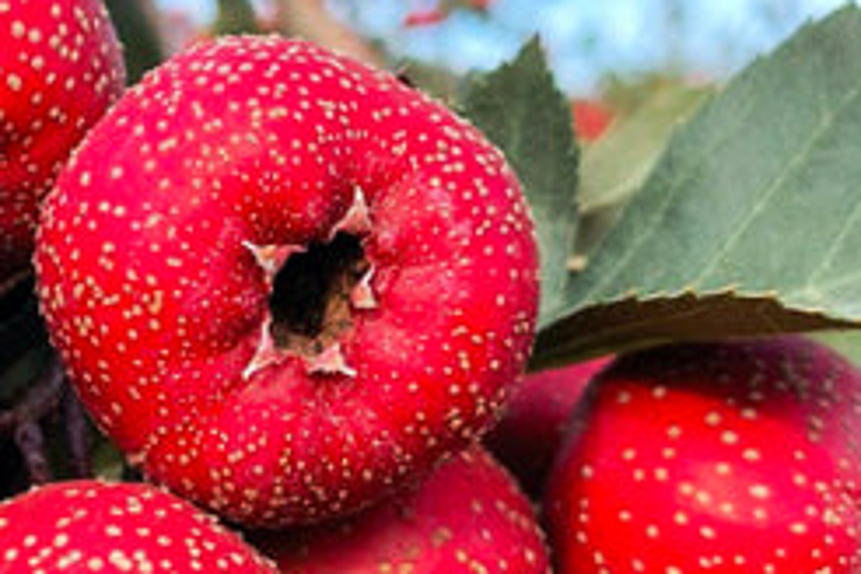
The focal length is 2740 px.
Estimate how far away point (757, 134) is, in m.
0.152
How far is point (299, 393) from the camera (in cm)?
13.0
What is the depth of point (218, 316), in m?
0.130
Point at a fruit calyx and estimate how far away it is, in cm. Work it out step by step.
Pixel: (316, 295)
Edges: (253, 376), (362, 194)
Size in pixels = sqrt((362 - 253)**2 + (376 - 194)**2) = 212 px
True size ~ 1.0 cm
Distance = focal length * true size / size in pixels = 2740 * 1.0 / 212 = 12.9 cm
